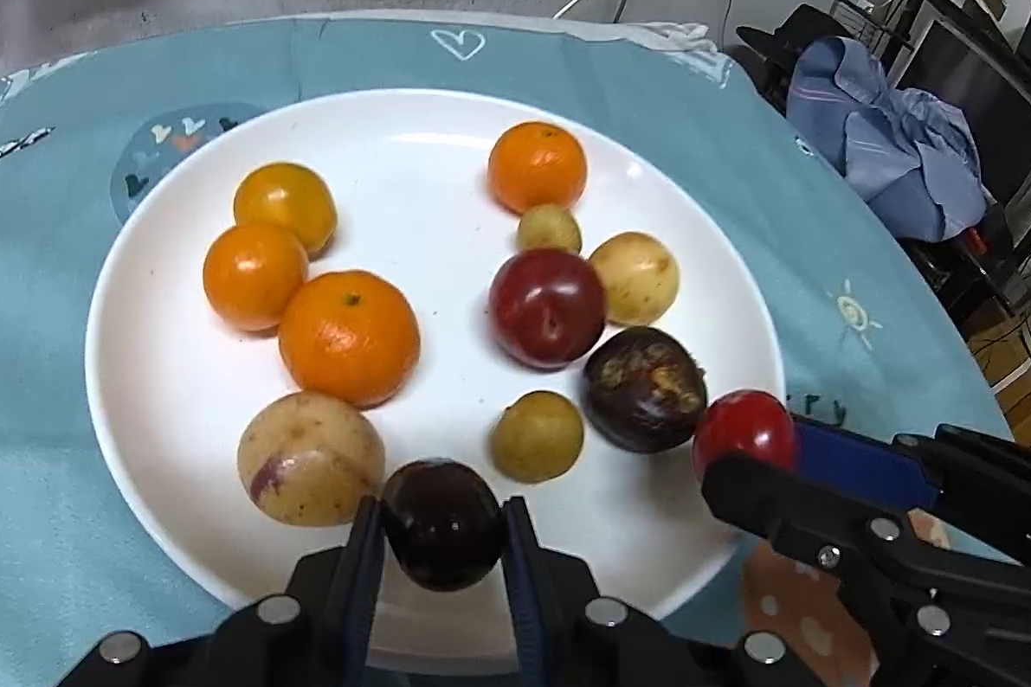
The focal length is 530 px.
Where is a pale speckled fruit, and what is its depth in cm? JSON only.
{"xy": [312, 456], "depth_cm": 13.4}
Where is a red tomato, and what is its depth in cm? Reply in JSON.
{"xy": [744, 421], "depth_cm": 11.6}
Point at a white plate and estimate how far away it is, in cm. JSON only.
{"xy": [177, 386], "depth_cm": 16.6}
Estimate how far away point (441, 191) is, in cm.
24.1
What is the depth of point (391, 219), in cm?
22.8
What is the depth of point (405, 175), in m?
0.242
